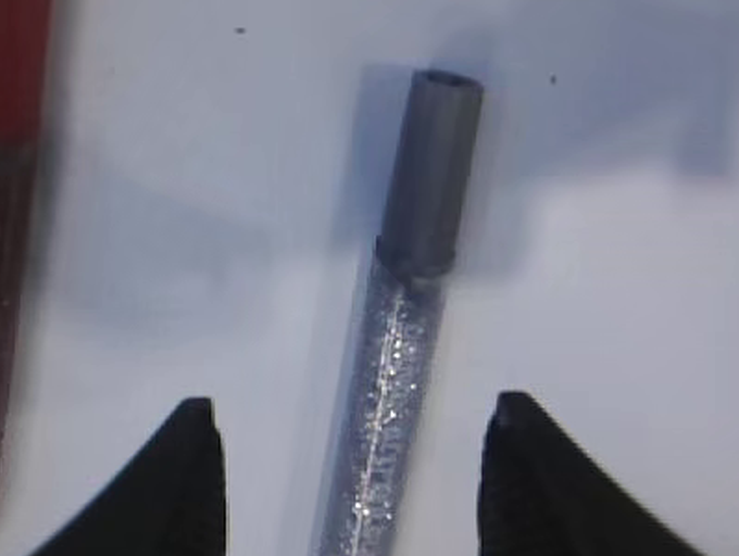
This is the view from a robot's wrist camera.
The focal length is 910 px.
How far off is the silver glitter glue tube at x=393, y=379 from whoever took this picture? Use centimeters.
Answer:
16.2 cm.
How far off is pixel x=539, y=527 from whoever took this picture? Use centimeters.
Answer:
9.2 cm.
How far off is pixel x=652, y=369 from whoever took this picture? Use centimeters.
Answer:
16.9 cm.
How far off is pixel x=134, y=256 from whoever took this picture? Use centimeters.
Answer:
16.9 cm.
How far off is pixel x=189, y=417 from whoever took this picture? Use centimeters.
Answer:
11.1 cm.
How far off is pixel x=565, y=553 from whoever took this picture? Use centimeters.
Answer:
8.4 cm.
